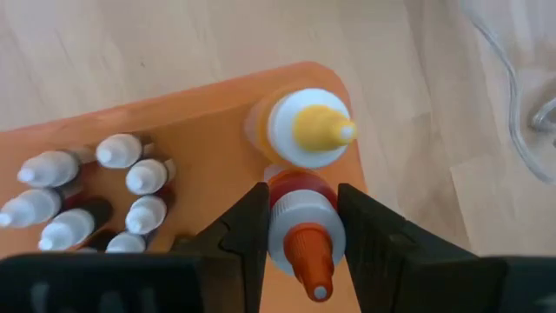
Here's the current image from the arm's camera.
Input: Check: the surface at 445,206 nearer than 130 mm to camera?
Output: No
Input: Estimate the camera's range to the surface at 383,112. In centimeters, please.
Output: 19.9 cm
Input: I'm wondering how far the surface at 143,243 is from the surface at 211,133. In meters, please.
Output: 0.074 m
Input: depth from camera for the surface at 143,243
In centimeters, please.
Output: 14.9 cm
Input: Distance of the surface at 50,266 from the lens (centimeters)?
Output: 3.4 cm
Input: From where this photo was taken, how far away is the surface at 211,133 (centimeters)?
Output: 18.0 cm
